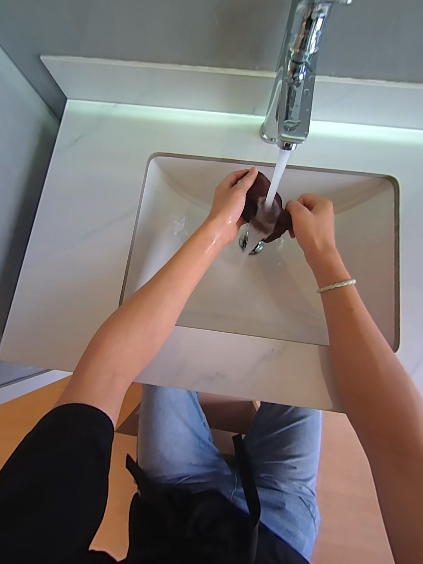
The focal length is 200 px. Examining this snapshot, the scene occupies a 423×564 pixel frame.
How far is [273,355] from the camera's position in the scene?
316 millimetres

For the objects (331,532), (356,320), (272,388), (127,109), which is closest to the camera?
(356,320)

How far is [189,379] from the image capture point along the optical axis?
1.023 ft

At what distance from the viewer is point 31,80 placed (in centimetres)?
37.6

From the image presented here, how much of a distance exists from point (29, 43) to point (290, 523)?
3.338 ft

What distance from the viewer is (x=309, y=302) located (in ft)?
1.346

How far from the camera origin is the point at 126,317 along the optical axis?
26.8cm

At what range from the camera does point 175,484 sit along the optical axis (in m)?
0.478

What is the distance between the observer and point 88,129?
0.383 metres

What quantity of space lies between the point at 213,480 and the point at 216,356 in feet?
1.274

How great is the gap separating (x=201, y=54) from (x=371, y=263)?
0.447m

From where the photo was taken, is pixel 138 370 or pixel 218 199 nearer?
pixel 138 370

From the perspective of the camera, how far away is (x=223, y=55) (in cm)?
30.6

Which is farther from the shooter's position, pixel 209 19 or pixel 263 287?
pixel 263 287

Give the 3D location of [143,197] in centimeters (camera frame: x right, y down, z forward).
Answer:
(-12.4, -15.5, 37.4)

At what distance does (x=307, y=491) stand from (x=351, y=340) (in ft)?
1.485

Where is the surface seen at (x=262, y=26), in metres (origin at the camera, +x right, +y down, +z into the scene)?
(0.069, -0.344, 0.275)

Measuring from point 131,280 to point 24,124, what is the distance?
1.194 feet

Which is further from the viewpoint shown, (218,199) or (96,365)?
(218,199)

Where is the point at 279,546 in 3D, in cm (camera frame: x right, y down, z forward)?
(13.1, 51.2, 39.5)

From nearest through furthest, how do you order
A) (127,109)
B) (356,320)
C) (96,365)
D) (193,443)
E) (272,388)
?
1. (96,365)
2. (356,320)
3. (272,388)
4. (127,109)
5. (193,443)

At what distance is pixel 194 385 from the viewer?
0.310m

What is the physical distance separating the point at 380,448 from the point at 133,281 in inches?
15.95
